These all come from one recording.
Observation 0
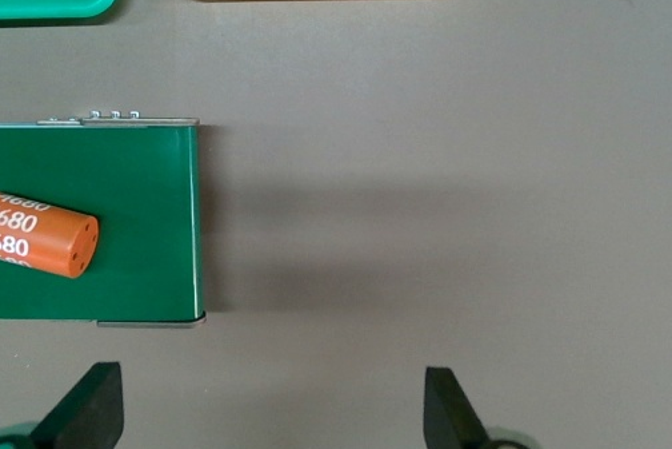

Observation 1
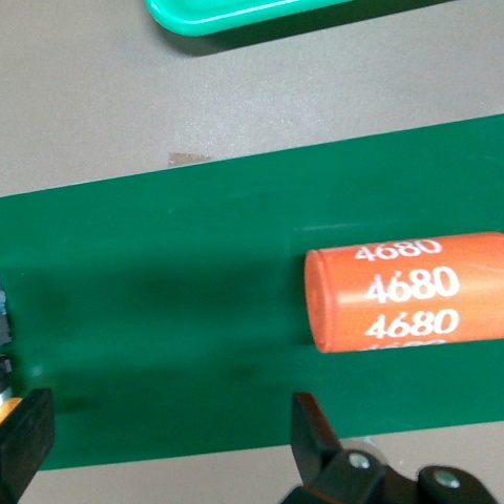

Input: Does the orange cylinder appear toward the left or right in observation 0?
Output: left
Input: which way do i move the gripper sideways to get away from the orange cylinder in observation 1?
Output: left
